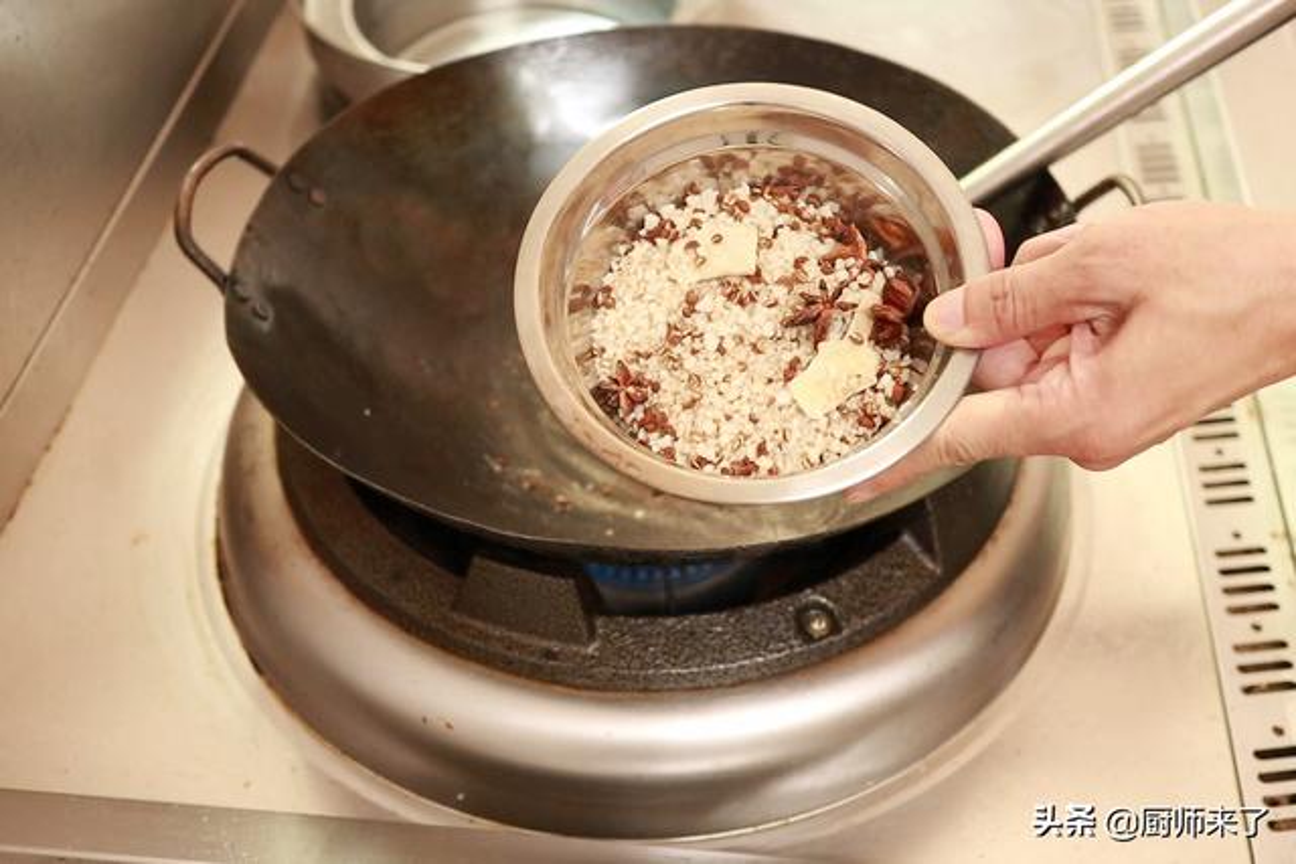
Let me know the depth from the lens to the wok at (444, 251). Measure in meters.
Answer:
The depth is 0.906m.
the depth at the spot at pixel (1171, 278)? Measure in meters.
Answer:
About 0.659m.
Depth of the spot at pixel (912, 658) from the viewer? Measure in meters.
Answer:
0.769m or so.
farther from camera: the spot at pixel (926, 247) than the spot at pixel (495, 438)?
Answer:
No.
